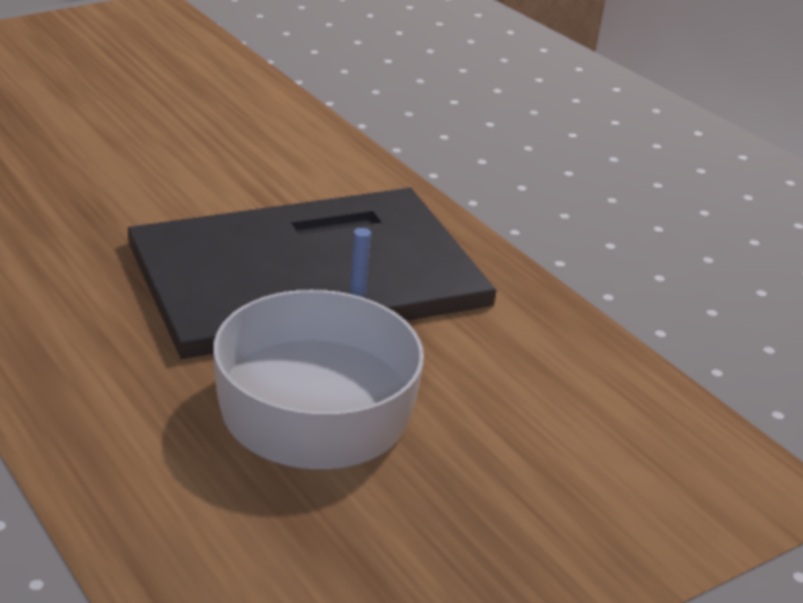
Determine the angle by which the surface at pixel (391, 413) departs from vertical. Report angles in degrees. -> 3
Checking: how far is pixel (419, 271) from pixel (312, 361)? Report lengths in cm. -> 7.6
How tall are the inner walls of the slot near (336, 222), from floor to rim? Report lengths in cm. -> 0.4
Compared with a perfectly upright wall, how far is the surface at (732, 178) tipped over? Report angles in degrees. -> 90
